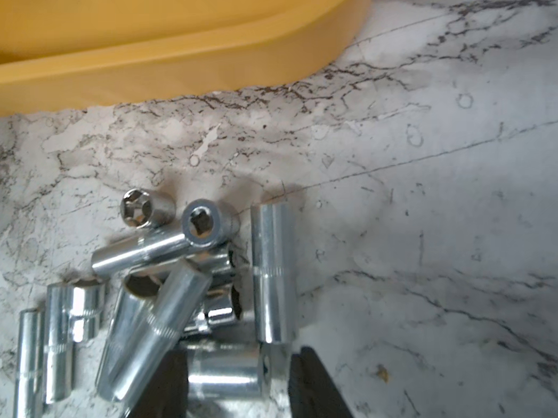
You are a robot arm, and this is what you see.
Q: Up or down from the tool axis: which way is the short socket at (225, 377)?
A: down
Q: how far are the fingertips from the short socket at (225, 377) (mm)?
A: 46 mm
